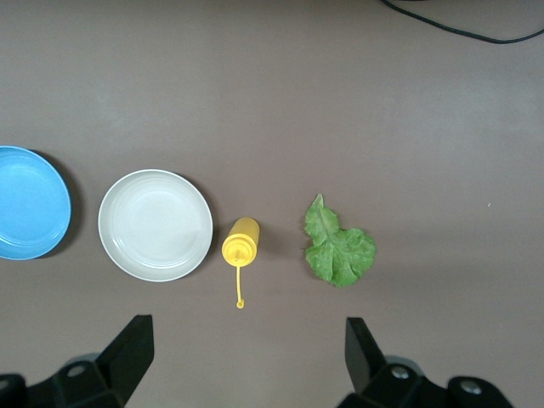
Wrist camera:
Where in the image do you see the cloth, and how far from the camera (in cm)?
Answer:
The camera can't see the cloth from here.
